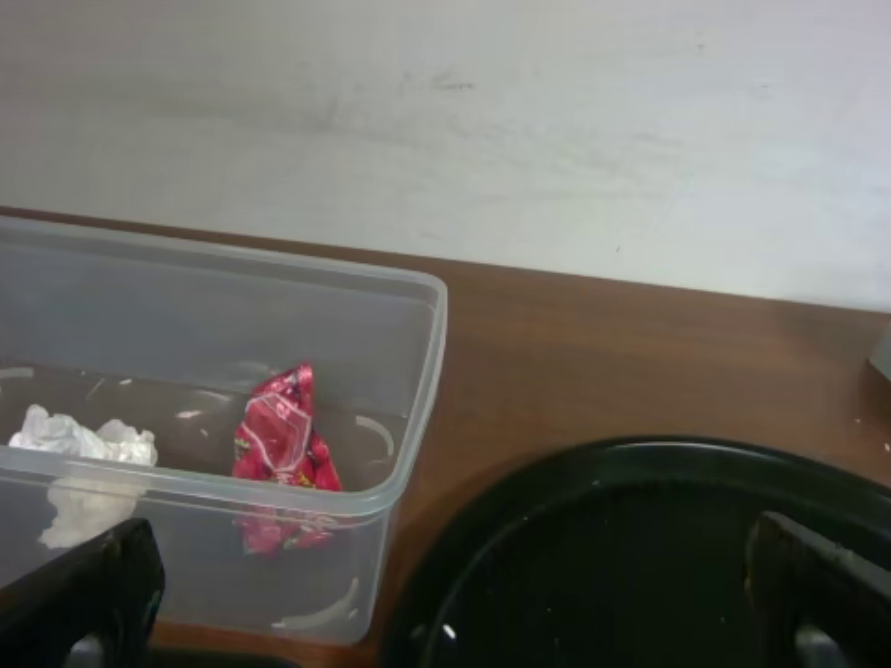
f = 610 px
Is the red wrapper to your left, gripper-wise? (yes/no) Yes.
How far to go forward till I'm level with the red wrapper? 207 millimetres.
